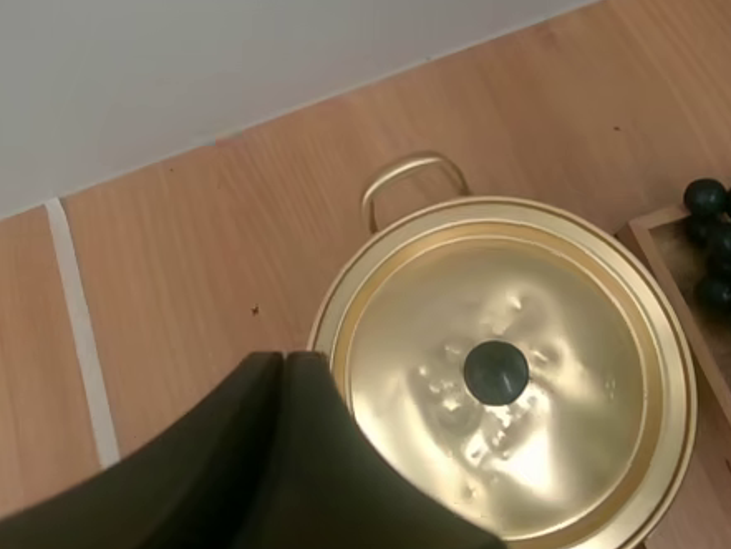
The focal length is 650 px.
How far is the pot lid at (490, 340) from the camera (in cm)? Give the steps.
True size ≈ 17.1 cm
Endpoints: (376, 236), (669, 503)
Size in the image = √((669 - 376)² + (503 - 236)²) = 396 px
Distance = focal length × true size / size in the image = 650 × 17.1 / 396 = 28.1 cm
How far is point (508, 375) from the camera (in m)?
0.265
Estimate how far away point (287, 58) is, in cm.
37.2
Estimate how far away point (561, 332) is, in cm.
29.3
